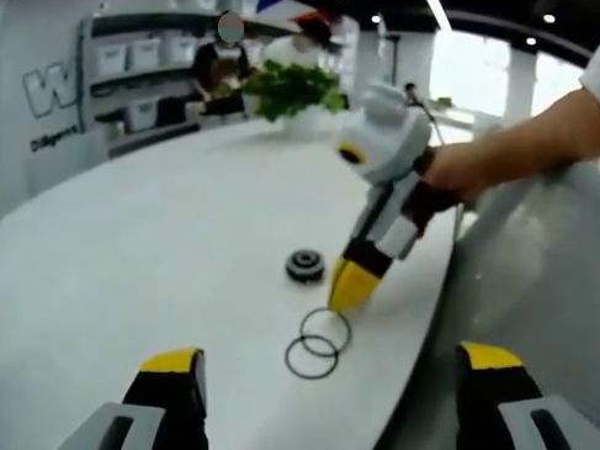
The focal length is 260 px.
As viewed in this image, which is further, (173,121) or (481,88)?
(481,88)

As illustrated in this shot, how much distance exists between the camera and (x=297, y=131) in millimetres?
914

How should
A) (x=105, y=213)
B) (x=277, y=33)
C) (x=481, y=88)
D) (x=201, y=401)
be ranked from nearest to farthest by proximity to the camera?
(x=201, y=401) < (x=105, y=213) < (x=277, y=33) < (x=481, y=88)

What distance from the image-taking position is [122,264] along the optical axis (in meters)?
0.303

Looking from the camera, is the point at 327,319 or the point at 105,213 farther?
the point at 105,213

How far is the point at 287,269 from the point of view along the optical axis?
0.916 feet

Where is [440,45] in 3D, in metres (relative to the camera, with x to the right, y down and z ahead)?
(2.575, -3.486, 3.604)

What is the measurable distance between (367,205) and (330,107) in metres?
0.747

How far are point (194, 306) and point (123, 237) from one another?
224 mm

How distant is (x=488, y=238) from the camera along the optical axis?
0.908 feet

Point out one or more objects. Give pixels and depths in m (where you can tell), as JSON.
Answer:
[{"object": "plant", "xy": [290, 86], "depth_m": 0.794}, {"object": "rings", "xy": [318, 342]}]

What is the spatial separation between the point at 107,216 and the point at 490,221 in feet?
2.189

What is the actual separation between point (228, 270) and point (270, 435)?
19.3 centimetres

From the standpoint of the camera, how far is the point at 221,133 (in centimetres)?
111.5

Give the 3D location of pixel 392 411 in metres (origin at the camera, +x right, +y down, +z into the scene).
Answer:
(0.065, 0.138, 0.150)

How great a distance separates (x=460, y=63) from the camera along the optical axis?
3.537m

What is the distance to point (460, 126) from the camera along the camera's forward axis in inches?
97.38

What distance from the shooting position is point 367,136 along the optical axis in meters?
0.195
